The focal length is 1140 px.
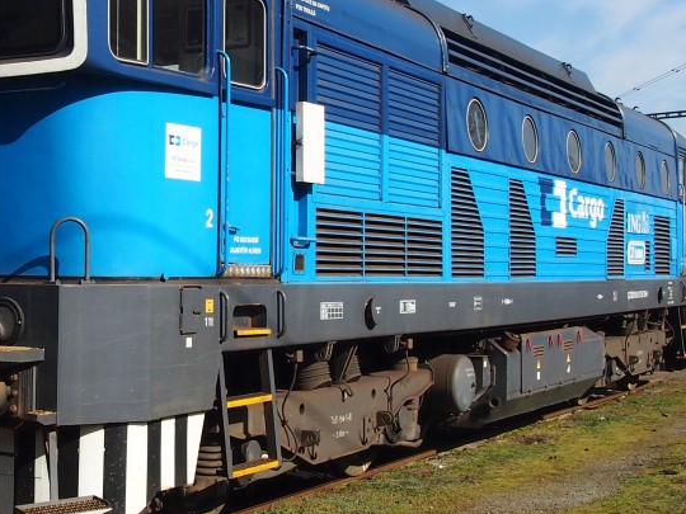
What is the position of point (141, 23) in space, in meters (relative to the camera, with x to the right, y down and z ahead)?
(-1.04, -1.21, 5.79)

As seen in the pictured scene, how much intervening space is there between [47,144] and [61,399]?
1.29 meters

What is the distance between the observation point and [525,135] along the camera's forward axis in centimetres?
1145

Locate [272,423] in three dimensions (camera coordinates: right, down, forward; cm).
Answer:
(-43, 99, 683)

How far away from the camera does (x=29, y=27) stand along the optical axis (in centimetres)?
561

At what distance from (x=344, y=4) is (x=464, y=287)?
2.81 meters

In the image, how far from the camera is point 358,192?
8.08 metres

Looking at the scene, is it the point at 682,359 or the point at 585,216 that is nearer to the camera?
the point at 585,216

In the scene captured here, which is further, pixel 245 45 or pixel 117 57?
pixel 245 45

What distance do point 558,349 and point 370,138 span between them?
479cm

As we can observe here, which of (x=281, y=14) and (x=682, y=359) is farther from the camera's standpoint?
(x=682, y=359)

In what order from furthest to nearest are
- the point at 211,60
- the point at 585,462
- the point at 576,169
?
the point at 576,169 > the point at 585,462 > the point at 211,60

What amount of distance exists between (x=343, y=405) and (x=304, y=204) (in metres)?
1.46

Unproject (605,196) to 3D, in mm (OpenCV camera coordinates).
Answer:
(3069, -732, 13972)

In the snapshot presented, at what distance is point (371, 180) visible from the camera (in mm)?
8299

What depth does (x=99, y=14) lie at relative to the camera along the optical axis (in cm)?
554

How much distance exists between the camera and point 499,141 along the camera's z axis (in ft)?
35.4

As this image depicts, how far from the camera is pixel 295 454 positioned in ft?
24.0

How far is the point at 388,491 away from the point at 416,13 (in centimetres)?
386

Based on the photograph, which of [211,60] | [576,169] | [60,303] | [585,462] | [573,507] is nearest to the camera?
[60,303]

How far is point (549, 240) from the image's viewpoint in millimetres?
11986

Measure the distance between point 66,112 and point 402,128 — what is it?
371 cm

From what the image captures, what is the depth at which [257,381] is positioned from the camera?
6.90 metres
